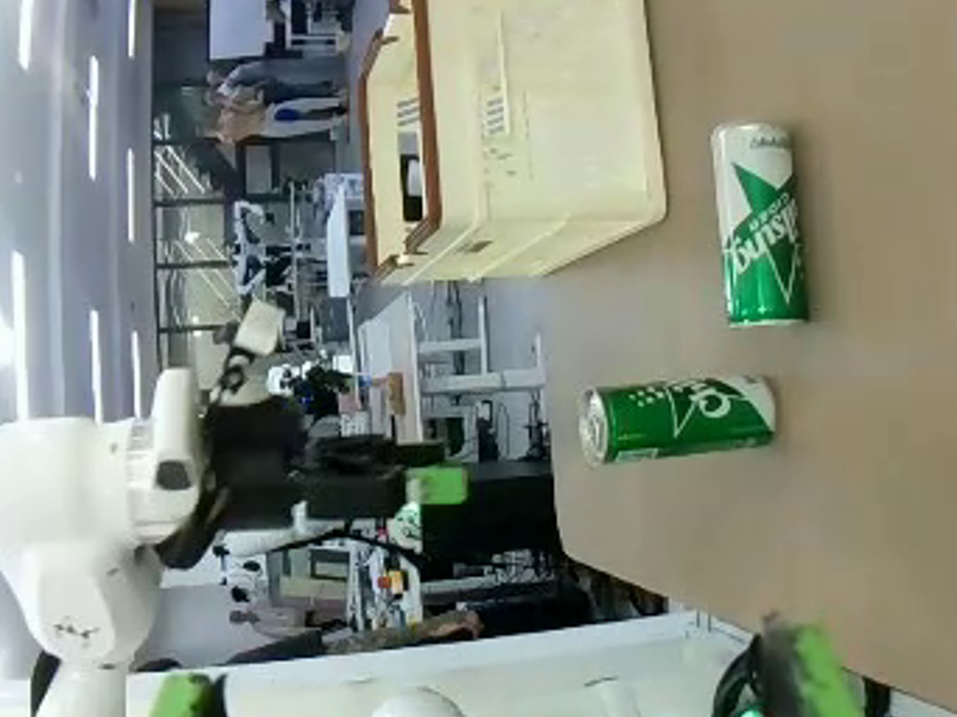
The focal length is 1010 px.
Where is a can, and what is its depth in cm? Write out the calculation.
Position in the image: (751, 152)
Edges: (751, 125), (768, 323)
Size in the image = sqrt((768 - 751)**2 + (323 - 125)**2) = 199 px
True size ~ 12.7 cm
Distance from the camera = focal length * true size / size in the image = 1010 * 12.7 / 199 = 64.5 cm
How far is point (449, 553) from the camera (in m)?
3.178
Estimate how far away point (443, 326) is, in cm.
535.3
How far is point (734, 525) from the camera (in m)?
0.762
